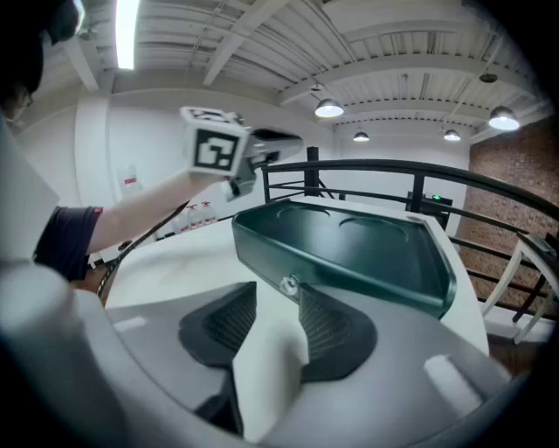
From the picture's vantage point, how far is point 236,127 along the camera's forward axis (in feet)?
0.440

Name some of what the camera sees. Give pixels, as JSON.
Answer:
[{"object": "box", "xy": [367, 279]}, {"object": "lid", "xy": [349, 232]}, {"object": "lock", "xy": [286, 283]}]

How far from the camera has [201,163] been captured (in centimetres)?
14.0

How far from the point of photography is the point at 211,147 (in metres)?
0.133

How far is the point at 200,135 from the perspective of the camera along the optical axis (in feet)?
0.390

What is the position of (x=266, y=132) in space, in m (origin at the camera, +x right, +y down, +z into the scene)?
(-0.021, -0.150, 0.200)

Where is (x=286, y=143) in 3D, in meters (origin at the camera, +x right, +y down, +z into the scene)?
(0.013, -0.129, 0.202)

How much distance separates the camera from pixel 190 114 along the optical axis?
0.376 ft

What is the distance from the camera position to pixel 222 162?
150 millimetres

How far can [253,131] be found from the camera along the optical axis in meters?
0.189

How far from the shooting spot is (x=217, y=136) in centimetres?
12.7
